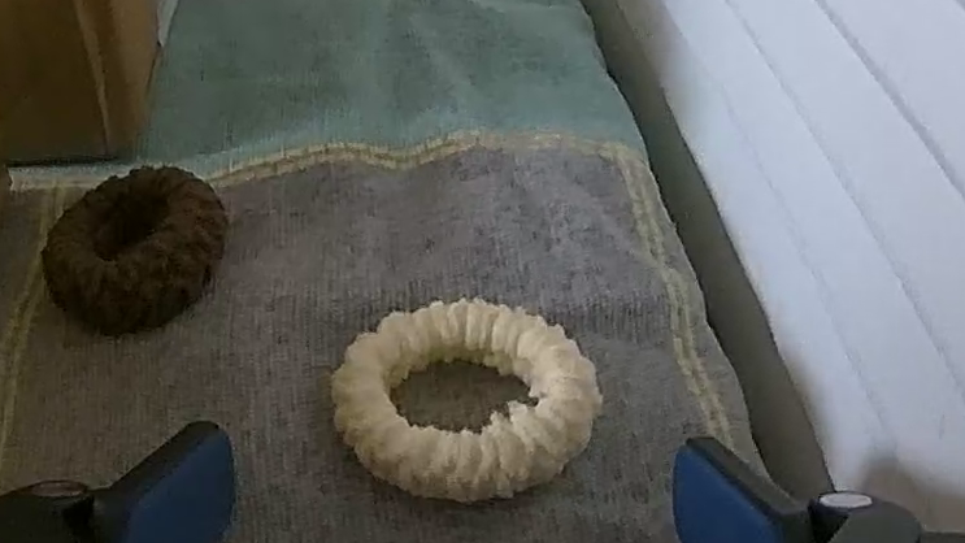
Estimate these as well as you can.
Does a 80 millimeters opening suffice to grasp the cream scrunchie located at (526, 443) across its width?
Yes.
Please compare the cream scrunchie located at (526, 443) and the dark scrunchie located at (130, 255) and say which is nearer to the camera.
The cream scrunchie.
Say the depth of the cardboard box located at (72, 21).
213 millimeters.
